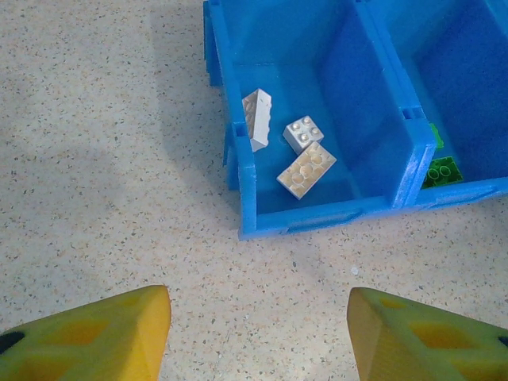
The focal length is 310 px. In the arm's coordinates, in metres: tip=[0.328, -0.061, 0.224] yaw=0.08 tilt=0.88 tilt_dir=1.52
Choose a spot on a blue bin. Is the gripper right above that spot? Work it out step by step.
Blue bin: pixel (318, 55)
Going straight down, the gripper lands at: (223, 315)
Gap right in the image ≈ 0.104 m
Gap up in the image ≈ 0.304 m
Image right, in the arm's axes = (cos(yaw), sin(yaw)) = (cos(0.08), sin(0.08)) = (0.997, 0.080)
Image up, in the arm's axes = (-sin(yaw), cos(yaw)) = (-0.080, 0.997)
Move = gap right × image right + gap up × image up = 0.104 × (0.997, 0.080) + 0.304 × (-0.080, 0.997) = (0.079, 0.311) m
Target = tip + move = (0.328, -0.061) + (0.079, 0.311) = (0.407, 0.250) m
Length of the move = √(0.079² + 0.311²) = 0.321 m
Lined up (within 0.02 m)? 0.321 ≥ 0.02, so no
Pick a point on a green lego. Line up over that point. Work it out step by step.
Green lego: pixel (443, 172)
Going straight down, the gripper lands at: (223, 315)
Gap right in the image ≈ 0.244 m
Gap up in the image ≈ 0.154 m
Image right, in the arm's axes = (cos(yaw), sin(yaw)) = (cos(0.08), sin(0.08)) = (0.997, 0.080)
Image up, in the arm's axes = (-sin(yaw), cos(yaw)) = (-0.080, 0.997)
Move = gap right × image right + gap up × image up = 0.244 × (0.997, 0.080) + 0.154 × (-0.080, 0.997) = (0.231, 0.173) m
Target = tip + move = (0.328, -0.061) + (0.231, 0.173) = (0.559, 0.112) m
Length of the move = √(0.231² + 0.173²) = 0.289 m
Already lined up (within 0.02 m)? 0.289 ≥ 0.02, so no
